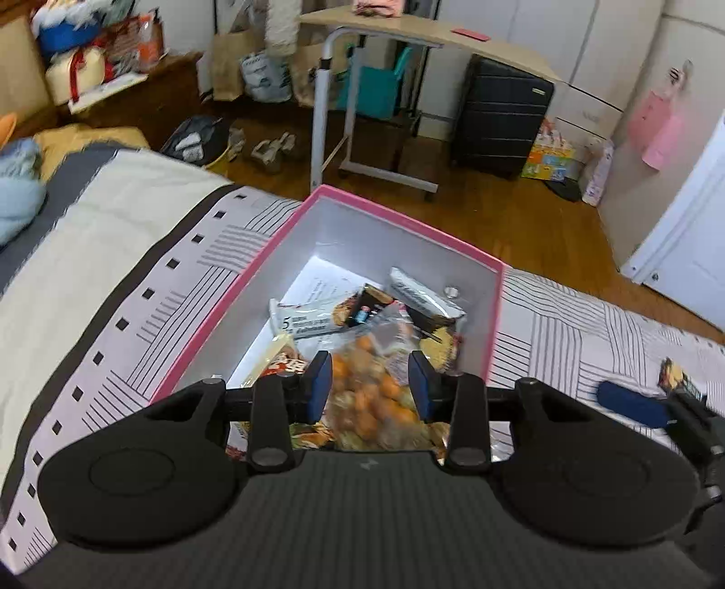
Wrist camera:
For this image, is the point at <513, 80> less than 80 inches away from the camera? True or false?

True.

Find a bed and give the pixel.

<113, 253>

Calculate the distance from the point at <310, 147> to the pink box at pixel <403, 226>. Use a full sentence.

The direct distance between the point at <310, 147> and the pink box at pixel <403, 226> works out to 45.5 inches.

